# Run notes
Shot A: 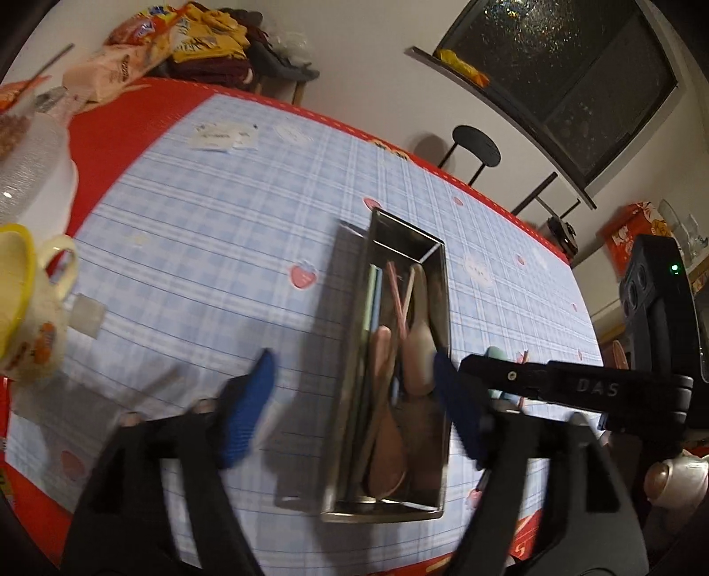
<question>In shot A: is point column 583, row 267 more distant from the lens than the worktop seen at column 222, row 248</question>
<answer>yes</answer>
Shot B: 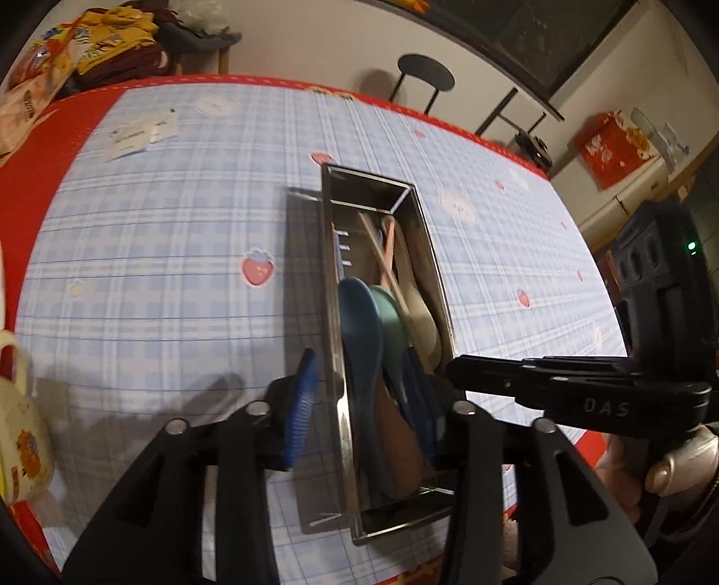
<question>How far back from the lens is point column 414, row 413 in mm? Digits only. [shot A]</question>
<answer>221</answer>
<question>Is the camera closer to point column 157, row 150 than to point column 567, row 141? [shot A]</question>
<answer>yes</answer>
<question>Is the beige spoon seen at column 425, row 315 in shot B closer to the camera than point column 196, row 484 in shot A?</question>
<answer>no</answer>
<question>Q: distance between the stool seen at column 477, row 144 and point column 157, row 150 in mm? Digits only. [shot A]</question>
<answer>1141</answer>
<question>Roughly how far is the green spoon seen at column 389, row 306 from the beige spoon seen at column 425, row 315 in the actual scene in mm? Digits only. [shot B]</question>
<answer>31</answer>
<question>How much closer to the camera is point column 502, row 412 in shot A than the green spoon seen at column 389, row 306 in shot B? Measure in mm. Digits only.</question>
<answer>121</answer>
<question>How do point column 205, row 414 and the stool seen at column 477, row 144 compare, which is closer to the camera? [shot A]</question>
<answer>point column 205, row 414</answer>
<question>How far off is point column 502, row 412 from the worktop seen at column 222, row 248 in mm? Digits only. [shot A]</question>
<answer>242</answer>
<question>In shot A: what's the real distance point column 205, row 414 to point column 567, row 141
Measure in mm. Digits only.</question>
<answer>1926</answer>
